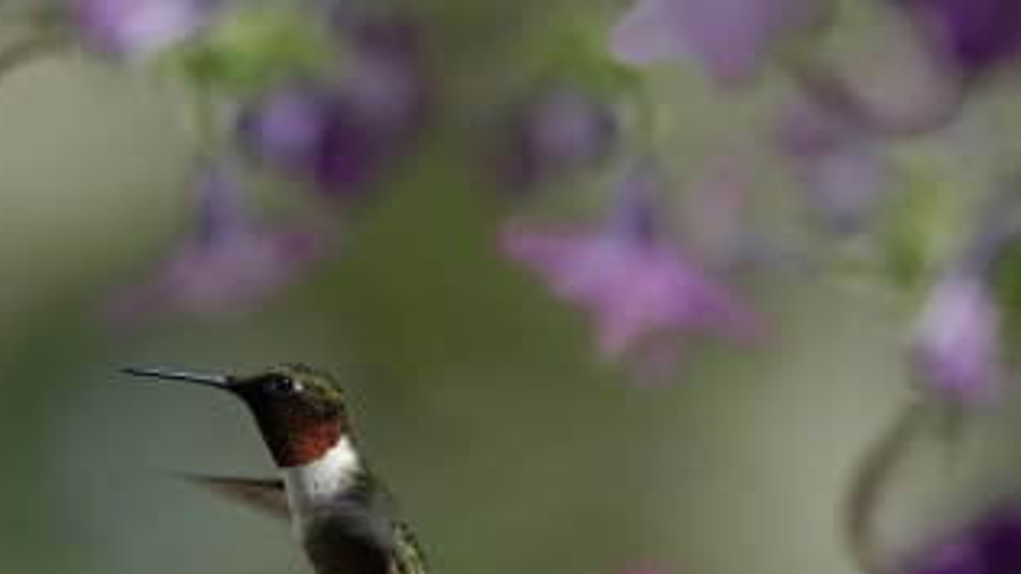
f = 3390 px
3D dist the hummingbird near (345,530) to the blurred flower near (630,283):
0.175 m.
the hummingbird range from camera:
0.498 m.
